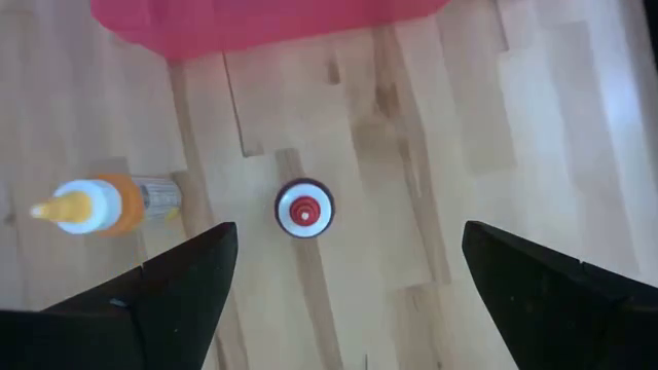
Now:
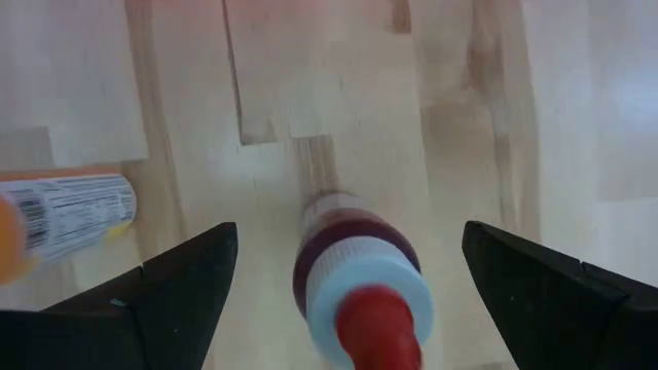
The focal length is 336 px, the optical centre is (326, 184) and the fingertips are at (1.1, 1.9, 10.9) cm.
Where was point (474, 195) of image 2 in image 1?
[390, 178]
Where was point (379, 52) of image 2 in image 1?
[322, 96]
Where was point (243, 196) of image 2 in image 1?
[246, 188]
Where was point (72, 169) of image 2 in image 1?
[141, 178]
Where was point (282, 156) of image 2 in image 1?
[268, 162]
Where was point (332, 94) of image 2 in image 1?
[296, 122]
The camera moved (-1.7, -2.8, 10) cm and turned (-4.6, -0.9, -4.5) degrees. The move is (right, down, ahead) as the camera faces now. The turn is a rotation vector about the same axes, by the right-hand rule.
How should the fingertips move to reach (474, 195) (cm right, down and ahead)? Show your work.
In image 1: (390, 178)
Lens distortion: small
With the camera's turn undone = (390, 178) rotated by (4.6, 0.9, 4.5) degrees = (397, 156)
Parallax in x = 397 − 474 = -77 px
Pixels from centre = 397 − 326 = 71 px
Depth = (focal length × move right − pixels from centre × move ahead) / parallax = (336 × (-1.7) − 71 × 10) / (-77) = (-571.2 − 710) / (-77) = -1281.2 / (-77) = 16.6 cm
Right of the camera = (x − centre x) × depth / focal length = (474 − 326) × 16.6 / 336 = 7.3 cm
Down from the camera = (y − centre y) × depth / focal length = (195 − 184) × 16.6 / 336 = 0.5 cm
From the fingertips = (right, down, depth) − fingertips = (7.3, 0.5, 16.6) − (1.1, 1.9, 10.9) = (6.2, -1.4, 5.7) cm
Would closing now pinch that exact spot? no
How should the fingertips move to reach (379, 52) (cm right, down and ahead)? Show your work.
In image 1: (322, 96)
Lens distortion: small
With the camera's turn undone = (322, 96) rotated by (4.6, 0.9, 4.5) degrees = (335, 67)
Parallax in x = 335 − 379 = -44 px
Pixels from centre = 335 − 326 = 9 px
Depth = (focal length × move right − pixels from centre × move ahead) / parallax = (336 × (-1.7) − 9 × 10) / (-44) = (-571.2 − 90) / (-44) = -661.2 / (-44) = 15.0 cm
Right of the camera = (x − centre x) × depth / focal length = (379 − 326) × 15.0 / 336 = 2.4 cm
Down from the camera = (y − centre y) × depth / focal length = (52 − 184) × 15.0 / 336 = -5.9 cm
From the fingertips = (right, down, depth) − fingertips = (2.4, -5.9, 15.0) − (1.1, 1.9, 10.9) = (1.3, -7.8, 4.1) cm
Would closing now pinch that exact spot? no
